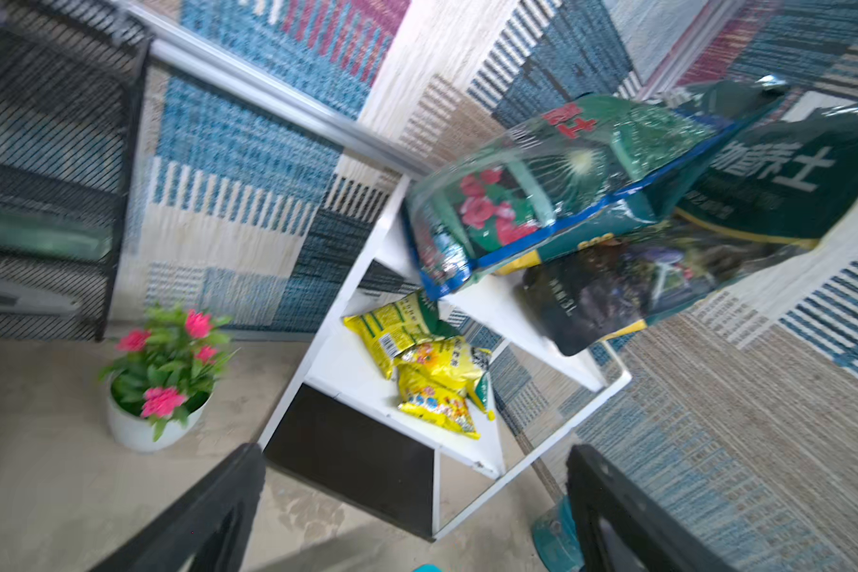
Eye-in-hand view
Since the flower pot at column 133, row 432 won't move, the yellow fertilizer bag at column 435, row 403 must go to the left in the image to meet it.
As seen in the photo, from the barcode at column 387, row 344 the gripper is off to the right.
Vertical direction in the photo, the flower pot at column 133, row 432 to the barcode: up.
